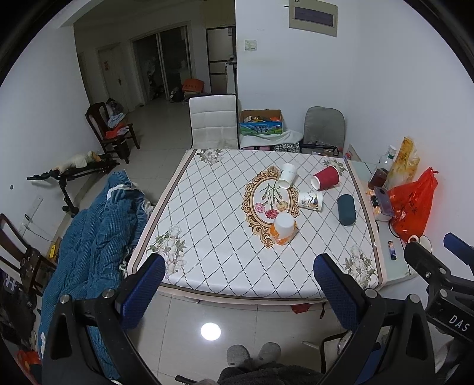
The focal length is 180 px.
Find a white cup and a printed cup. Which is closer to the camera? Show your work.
White cup: pixel (287, 175), depth ≈ 64.2 cm
Printed cup: pixel (309, 201), depth ≈ 56.0 cm
Comparison: 56.0 < 64.2
Closer: printed cup
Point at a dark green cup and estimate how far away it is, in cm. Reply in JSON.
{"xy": [347, 209], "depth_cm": 52.7}
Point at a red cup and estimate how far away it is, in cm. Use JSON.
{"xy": [325, 176], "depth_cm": 61.8}
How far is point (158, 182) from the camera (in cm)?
174.2
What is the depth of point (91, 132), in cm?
165.3
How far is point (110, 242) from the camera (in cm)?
78.4
